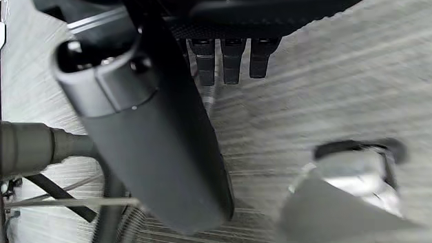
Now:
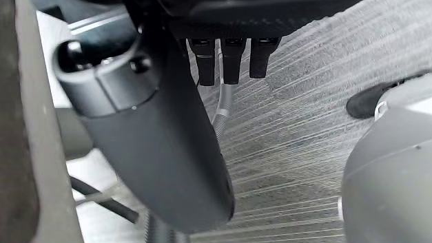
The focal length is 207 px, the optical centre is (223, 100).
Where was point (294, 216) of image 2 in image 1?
[246, 241]
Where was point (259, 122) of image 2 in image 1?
[233, 145]
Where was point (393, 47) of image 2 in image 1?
[367, 107]
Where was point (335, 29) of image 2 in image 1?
[318, 76]
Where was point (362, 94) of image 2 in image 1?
[328, 145]
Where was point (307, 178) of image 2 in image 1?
[266, 209]
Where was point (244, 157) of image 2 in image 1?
hidden
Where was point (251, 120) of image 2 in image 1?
[226, 140]
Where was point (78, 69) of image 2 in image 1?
on the gripper
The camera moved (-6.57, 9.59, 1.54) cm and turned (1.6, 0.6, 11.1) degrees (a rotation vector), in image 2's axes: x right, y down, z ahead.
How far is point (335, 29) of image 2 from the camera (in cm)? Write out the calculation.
In image 1: (318, 76)
Lens distortion: small
Corrected for the turn = (318, 76) rotated by (-1.6, -0.6, -11.1) degrees = (309, 64)
Parallax in y = 64 - 29 = 35 px
Pixels from centre = 64 - 100 = -36 px
Depth = (focal length * move down - pixels from centre * move ahead) / parallax = (207 * 9.59 - (-36) * 1.54) / 35 = (1985.13 - (-55.44)) / 35 = 2040.57 / 35 = 58.3 cm
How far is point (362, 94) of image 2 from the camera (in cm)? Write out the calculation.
In image 1: (328, 145)
Lens distortion: small
Corrected for the turn = (328, 145) rotated by (-1.6, -0.6, -11.1) degrees = (333, 130)
Parallax in y = 130 - 94 = 36 px
Pixels from centre = 130 - 100 = 30 px
Depth = (focal length * move down - pixels from centre * move ahead) / parallax = (207 * 9.59 - 30 * 1.54) / 36 = (1985.13 - 46.2) / 36 = 1938.93 / 36 = 53.9 cm
